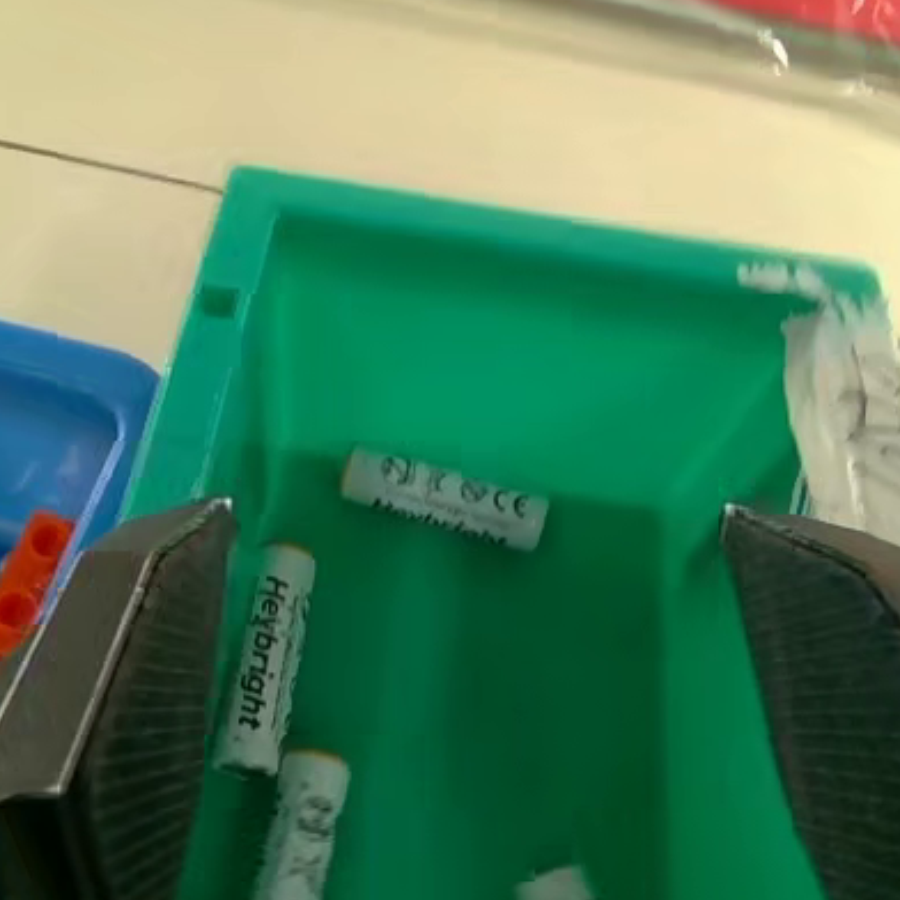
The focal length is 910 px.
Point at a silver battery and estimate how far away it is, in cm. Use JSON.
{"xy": [255, 719], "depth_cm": 18.1}
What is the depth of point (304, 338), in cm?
19.5
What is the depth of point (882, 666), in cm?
6.9
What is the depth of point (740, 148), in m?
0.306
